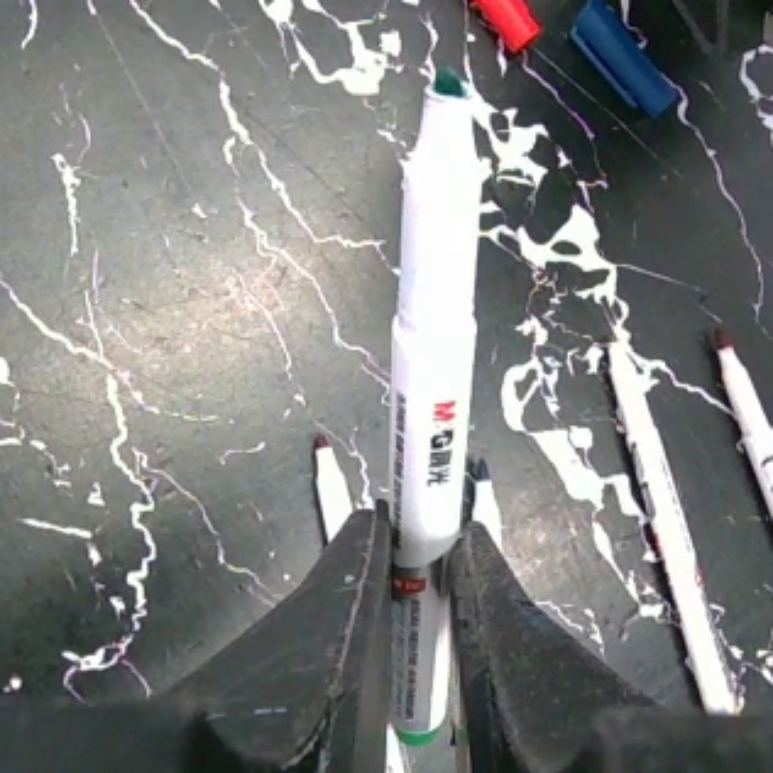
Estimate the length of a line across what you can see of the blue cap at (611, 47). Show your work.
Actual span ≈ 4.1 cm
Edges: (580, 11), (666, 111)
Span in pixels = sqrt((666 - 580)^2 + (111 - 11)^2) = 132 px
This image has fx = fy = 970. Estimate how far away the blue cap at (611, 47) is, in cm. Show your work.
Distance from the camera = focal length * actual span / span in pixels = 970 * 4.1 / 132 = 30.1 cm
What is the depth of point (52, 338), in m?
0.254
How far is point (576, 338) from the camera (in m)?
0.300
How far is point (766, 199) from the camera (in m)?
0.325
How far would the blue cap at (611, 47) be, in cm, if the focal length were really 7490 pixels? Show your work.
Distance from the camera = focal length * actual span / span in pixels = 7490 * 4.1 / 132 = 232.6 cm
